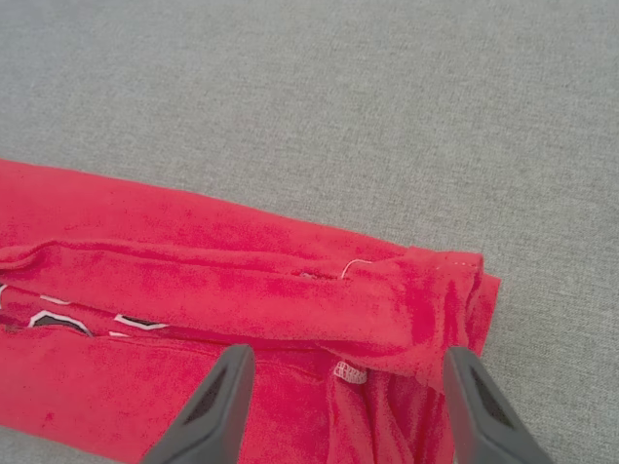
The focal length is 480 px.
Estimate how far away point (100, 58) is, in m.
0.34
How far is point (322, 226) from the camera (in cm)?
23.4
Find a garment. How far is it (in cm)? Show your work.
Location: (36, 294)
Opposite edges: (71, 445), (129, 182)
Size in the image = √((129 - 71)² + (445 - 182)²) = 269 px
Actual size ≈ 13.3 cm
Depth = focal length × actual size / size in the image = 480 × 13.3 / 269 = 23.7 cm
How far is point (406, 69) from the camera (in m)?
0.30
